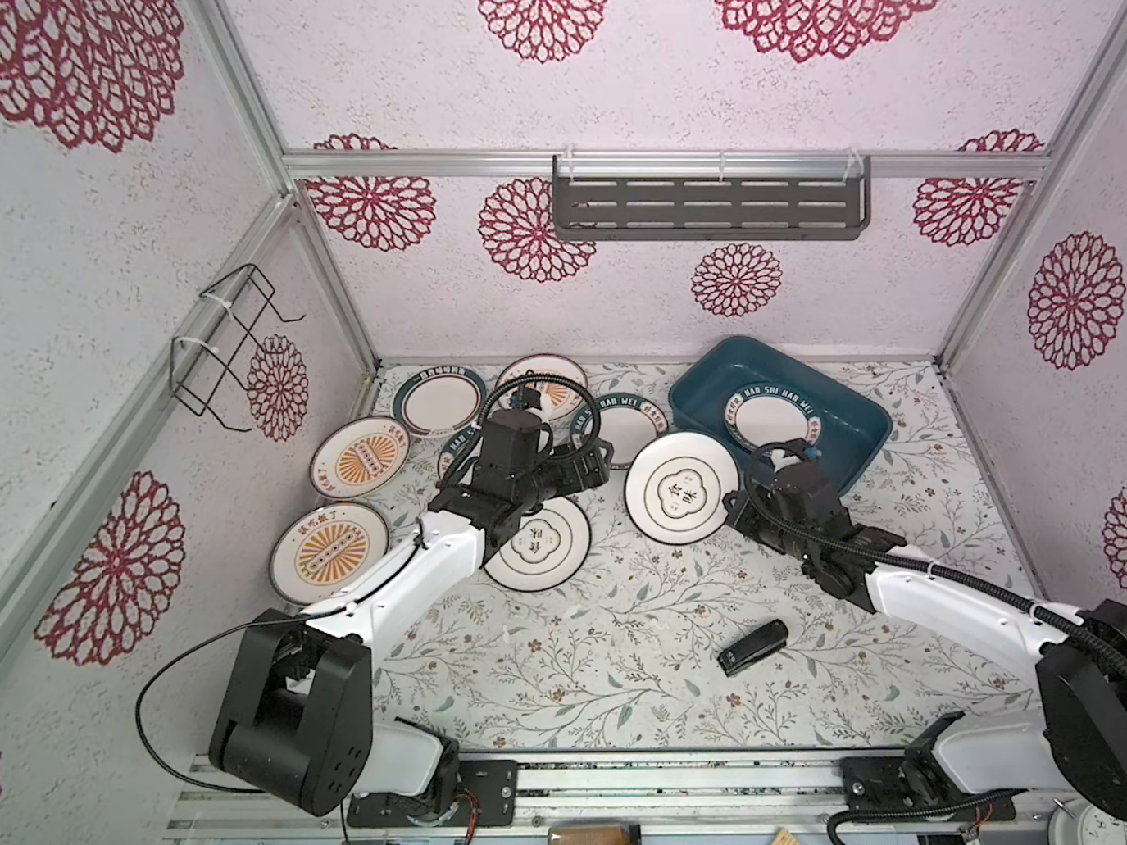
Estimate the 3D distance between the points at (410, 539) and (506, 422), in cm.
16.6
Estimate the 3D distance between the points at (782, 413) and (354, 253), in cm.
82.7
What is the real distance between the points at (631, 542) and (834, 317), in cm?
62.9
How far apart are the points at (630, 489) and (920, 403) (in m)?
0.629
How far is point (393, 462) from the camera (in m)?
1.069
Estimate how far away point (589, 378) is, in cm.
121.1
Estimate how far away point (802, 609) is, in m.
0.912
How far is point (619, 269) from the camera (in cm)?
113.3
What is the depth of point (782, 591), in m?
0.931
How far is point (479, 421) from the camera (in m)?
0.665
